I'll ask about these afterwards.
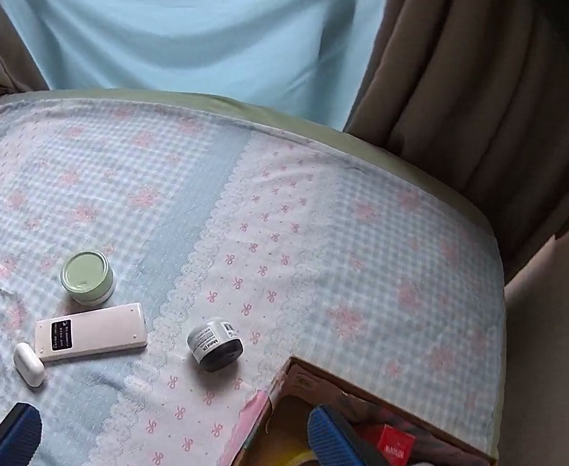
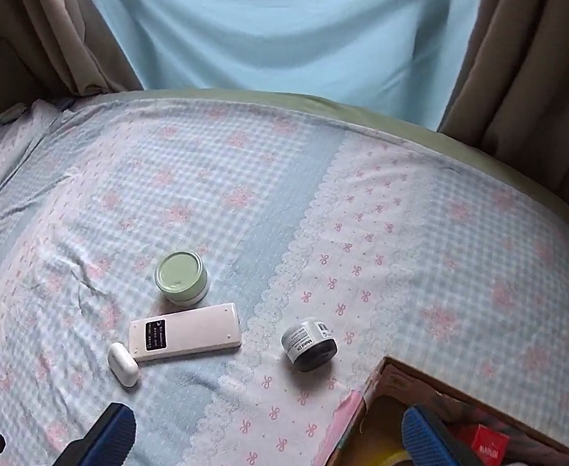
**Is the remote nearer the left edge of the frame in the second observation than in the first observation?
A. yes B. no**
B.

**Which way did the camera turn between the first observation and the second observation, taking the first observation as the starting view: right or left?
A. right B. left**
B.

